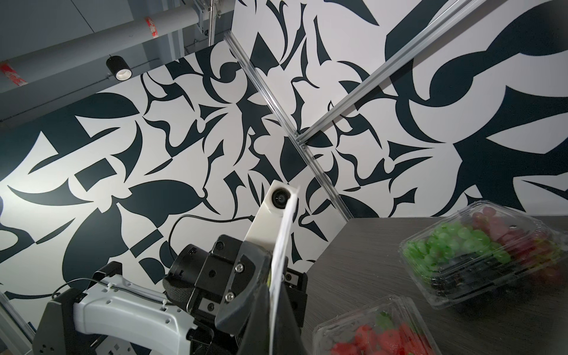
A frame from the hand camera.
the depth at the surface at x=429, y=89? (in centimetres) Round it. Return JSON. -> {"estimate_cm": 45}
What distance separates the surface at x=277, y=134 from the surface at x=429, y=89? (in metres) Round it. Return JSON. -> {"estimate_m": 0.55}
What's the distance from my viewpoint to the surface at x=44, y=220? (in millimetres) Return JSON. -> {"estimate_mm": 564}
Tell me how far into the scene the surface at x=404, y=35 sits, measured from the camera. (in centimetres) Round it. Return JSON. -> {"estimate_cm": 42}
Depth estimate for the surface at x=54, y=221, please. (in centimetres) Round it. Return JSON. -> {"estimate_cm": 57}
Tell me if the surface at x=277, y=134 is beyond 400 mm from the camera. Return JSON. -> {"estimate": true}
